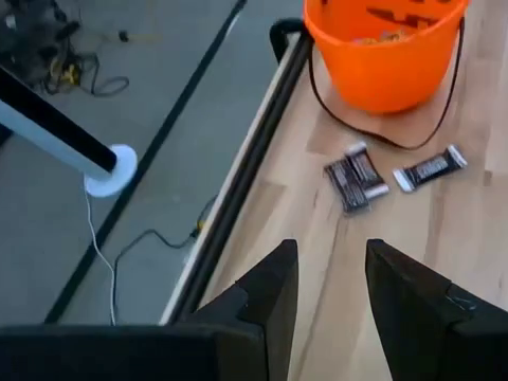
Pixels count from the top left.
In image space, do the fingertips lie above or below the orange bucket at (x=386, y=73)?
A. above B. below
B
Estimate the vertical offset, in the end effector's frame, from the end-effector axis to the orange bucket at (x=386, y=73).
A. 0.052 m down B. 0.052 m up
B
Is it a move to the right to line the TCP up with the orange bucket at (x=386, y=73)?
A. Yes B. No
A
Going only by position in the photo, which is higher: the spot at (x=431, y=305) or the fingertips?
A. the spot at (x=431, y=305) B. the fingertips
B
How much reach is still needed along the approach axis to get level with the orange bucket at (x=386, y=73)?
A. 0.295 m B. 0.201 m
A
